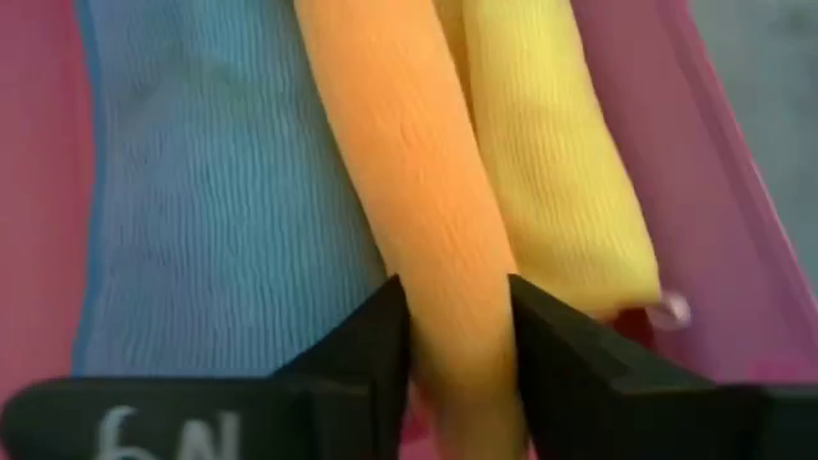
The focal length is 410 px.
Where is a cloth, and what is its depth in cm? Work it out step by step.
Position in the image: (385, 74)
Edge pixels: (376, 239), (494, 200)
Span in the image = √((494 - 376)² + (239 - 200)²) = 124 px
Physical span ≈ 2.9 cm
Distance from the camera = focal length · physical span / span in the image = 410 · 2.9 / 124 = 9.6 cm
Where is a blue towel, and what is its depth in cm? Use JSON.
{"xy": [234, 260], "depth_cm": 10.7}
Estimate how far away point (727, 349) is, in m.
0.120
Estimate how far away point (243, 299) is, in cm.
10.5
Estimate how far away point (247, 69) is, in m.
0.117
